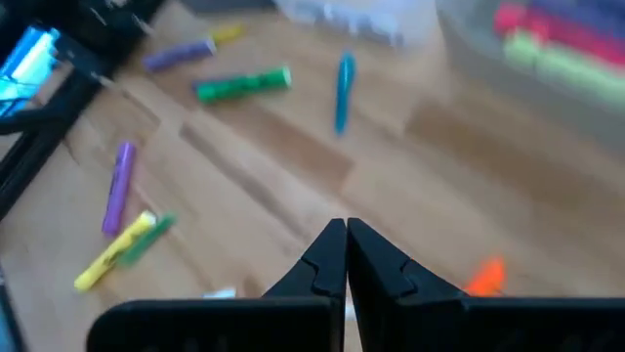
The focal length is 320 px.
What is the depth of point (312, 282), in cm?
6.4
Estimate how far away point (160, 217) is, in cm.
36.7
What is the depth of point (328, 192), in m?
0.29
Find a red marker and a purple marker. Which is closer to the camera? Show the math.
Red marker: pixel (552, 28), depth: about 24.4 cm
Purple marker: pixel (120, 182), depth: about 39.5 cm
Compare the depths: 24.4 < 39.5
Answer: red marker
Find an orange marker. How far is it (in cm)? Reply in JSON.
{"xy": [484, 286], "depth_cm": 21.7}
